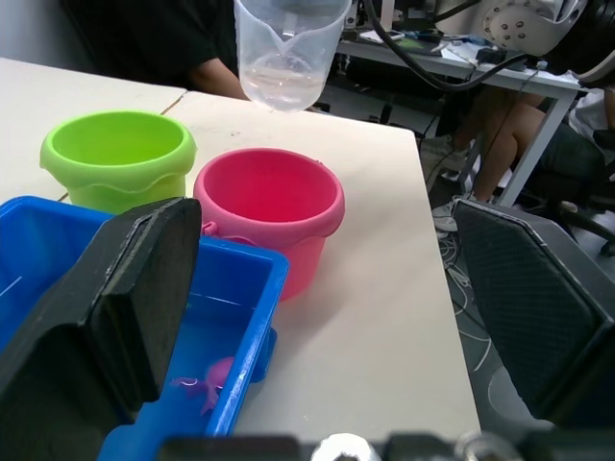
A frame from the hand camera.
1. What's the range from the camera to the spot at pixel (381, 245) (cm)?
39.5 cm
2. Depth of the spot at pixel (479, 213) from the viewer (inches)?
3.4 in
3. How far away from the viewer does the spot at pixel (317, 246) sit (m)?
0.285 m
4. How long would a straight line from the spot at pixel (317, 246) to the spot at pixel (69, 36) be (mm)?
869 mm
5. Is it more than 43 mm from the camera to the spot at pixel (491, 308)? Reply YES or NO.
YES
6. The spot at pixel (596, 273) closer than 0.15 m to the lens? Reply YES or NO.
YES
